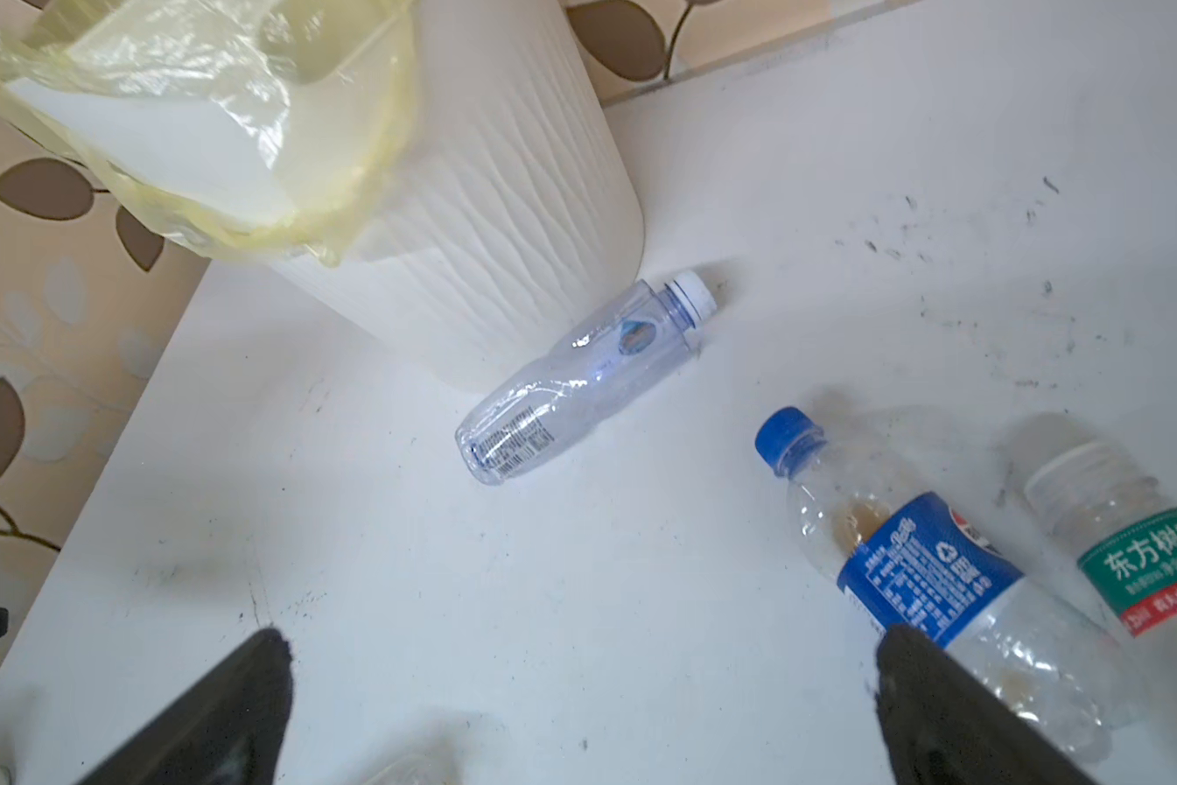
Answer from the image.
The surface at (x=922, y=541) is 6.2 cm above the table.
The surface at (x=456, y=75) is 21.1 cm above the table.
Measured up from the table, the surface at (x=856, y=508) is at 6.0 cm.
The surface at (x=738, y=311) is 0.0 cm above the table.
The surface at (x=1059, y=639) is 5.9 cm above the table.
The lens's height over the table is 32.9 cm.
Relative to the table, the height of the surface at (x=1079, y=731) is 5.7 cm.
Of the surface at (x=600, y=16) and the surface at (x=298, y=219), the surface at (x=298, y=219) is higher.
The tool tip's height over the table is 23.2 cm.
